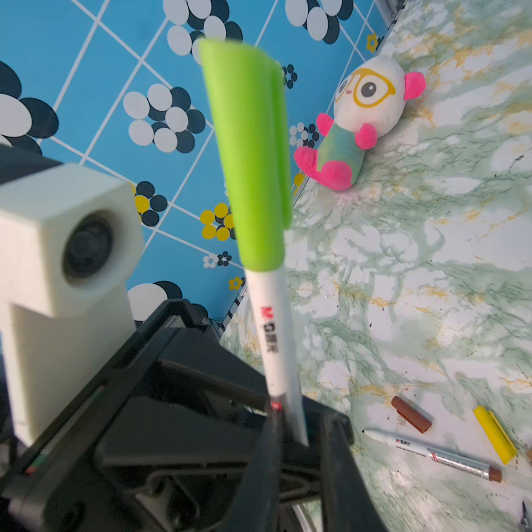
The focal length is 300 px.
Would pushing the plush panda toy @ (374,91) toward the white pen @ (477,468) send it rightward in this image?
yes
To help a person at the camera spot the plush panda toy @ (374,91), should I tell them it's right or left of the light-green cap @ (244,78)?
right
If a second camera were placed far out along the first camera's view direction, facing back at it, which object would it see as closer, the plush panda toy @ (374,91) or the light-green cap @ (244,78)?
the plush panda toy
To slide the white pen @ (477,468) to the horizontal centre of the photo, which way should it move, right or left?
left
